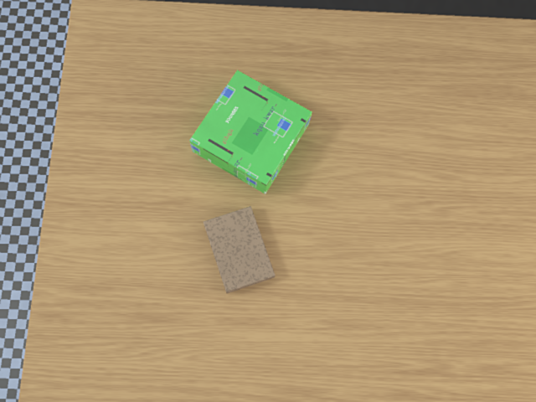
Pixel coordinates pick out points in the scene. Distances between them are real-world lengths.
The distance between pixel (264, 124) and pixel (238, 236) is 12 centimetres.
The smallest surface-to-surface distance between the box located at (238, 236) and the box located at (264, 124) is 2 centimetres.
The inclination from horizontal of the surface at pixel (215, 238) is 0°.
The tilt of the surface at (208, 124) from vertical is 90°.
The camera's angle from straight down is 15°.
